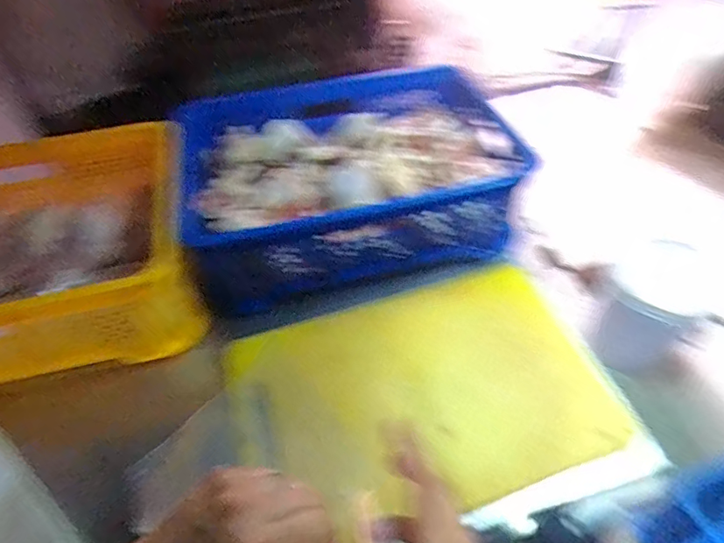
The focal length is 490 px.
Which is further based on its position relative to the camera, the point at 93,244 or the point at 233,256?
the point at 93,244

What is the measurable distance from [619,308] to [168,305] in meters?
1.703

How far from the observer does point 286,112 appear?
0.858m

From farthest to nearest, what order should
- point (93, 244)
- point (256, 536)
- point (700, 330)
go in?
1. point (700, 330)
2. point (93, 244)
3. point (256, 536)

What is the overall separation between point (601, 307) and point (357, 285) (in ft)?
4.808

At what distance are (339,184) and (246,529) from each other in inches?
20.71

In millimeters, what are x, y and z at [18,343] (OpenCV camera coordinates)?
(-449, 94, 640)

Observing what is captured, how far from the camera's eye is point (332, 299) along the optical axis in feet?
2.503

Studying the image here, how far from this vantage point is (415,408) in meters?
0.633

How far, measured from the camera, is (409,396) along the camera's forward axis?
647mm

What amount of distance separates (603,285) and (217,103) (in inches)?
64.41

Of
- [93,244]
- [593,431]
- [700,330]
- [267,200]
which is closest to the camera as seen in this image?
[593,431]

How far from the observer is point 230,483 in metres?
0.310

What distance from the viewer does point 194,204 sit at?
0.720 m

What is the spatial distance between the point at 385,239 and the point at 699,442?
1.655 metres

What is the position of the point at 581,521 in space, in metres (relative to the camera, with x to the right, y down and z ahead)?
(0.470, 0.535, 1.047)

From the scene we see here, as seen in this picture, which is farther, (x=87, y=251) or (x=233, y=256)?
(x=87, y=251)

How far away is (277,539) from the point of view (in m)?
0.280

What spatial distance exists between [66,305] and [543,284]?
1.749 metres

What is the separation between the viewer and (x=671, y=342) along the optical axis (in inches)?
69.17

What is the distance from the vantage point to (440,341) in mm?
703

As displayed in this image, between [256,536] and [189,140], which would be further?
[189,140]

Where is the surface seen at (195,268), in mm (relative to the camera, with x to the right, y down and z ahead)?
(-215, -4, 633)
